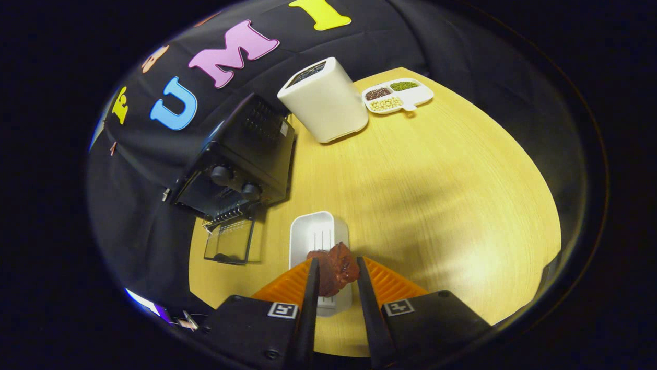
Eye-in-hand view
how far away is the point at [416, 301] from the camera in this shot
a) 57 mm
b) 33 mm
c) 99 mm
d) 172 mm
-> a) 57 mm
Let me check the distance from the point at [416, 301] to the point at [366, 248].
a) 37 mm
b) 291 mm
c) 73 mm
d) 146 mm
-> d) 146 mm
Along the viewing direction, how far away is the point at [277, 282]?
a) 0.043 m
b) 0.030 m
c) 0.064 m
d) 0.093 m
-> d) 0.093 m
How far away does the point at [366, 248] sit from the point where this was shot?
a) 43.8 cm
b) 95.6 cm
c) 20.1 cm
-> c) 20.1 cm
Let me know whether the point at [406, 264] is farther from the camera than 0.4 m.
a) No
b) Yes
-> a) No
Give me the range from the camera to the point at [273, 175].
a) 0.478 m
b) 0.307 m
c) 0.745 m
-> b) 0.307 m
